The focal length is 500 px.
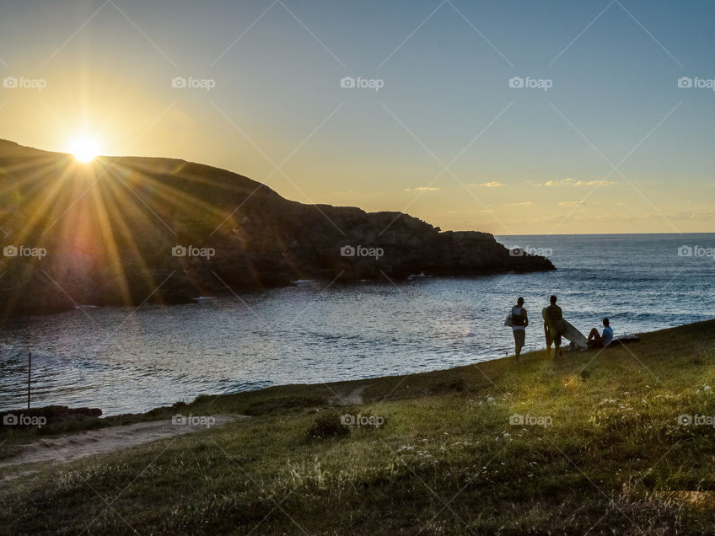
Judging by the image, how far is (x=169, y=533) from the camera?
7398 mm

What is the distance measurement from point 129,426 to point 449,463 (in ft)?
60.2

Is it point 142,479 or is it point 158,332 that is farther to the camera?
point 158,332

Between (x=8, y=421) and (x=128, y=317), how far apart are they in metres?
51.0

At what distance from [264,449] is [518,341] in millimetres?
14622

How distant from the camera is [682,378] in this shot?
44.9ft

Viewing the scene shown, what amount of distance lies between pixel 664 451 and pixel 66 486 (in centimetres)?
1181

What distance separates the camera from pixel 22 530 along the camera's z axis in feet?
28.0

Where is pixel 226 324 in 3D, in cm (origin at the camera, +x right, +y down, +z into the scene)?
(-1657, 722, 6290)

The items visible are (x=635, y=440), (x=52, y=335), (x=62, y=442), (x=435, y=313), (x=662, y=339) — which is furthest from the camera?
(x=435, y=313)

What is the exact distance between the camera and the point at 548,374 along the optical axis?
19097 millimetres

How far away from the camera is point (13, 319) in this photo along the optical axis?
6721 centimetres

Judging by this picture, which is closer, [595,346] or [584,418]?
[584,418]

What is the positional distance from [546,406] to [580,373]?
240 inches

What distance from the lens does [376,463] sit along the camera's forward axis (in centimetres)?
960

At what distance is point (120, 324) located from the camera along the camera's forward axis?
207 feet

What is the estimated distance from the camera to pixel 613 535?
583cm

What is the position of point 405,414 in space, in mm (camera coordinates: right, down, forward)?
(1554, 4715, 16164)

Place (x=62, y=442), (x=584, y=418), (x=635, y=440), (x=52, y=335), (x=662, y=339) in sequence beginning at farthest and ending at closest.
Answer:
(x=52, y=335) > (x=662, y=339) > (x=62, y=442) > (x=584, y=418) > (x=635, y=440)

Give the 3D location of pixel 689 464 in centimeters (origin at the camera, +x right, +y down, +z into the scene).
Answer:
(506, 301, 777)

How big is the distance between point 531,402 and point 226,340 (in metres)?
42.5

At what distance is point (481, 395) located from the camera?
1834cm

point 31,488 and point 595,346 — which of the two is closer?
point 31,488
